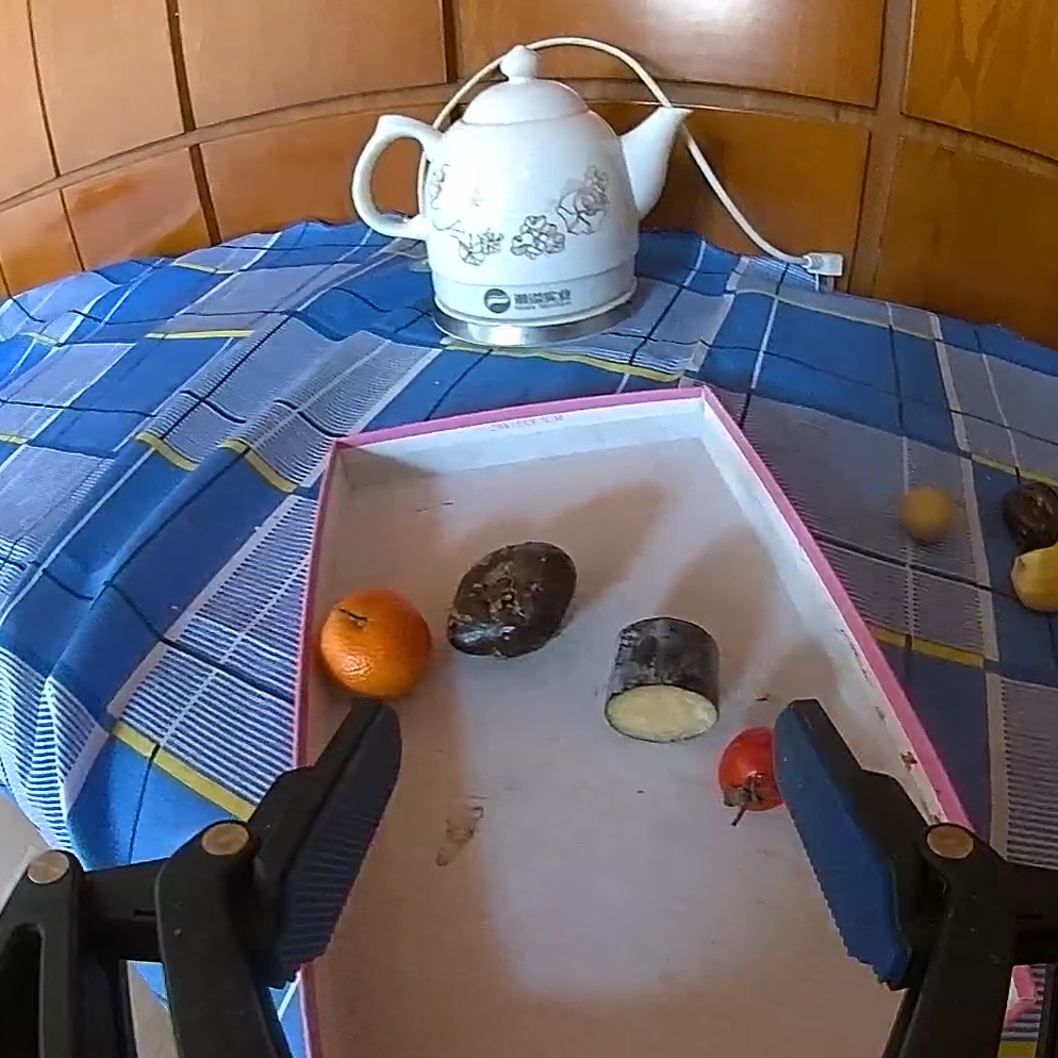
Seen from the camera, does reaching the red tomato at (747,767) from its right put the hand between the dark fruit at (513,597) and the red tomato at (747,767)?
no
Counting the dark fruit at (513,597) and the red tomato at (747,767), how many lie further right in the image than the red tomato at (747,767): one or none?
none
If a depth cutoff kept only the closer of the cut dark cylinder at (662,680) and the white kettle, would the cut dark cylinder at (662,680) be kept?
yes
Moving straight at a fixed speed, which of the red tomato at (747,767) or the white kettle would take the camera fewer seconds to touch?
the red tomato
Once the picture is rotated 180 degrees, which would have the larger top-origin y pixel value, the white kettle or the cut dark cylinder at (662,680)?
the white kettle
Is it true that the part of the pink-rimmed white tray at (837,605) is anywhere but the left half of the image?
yes
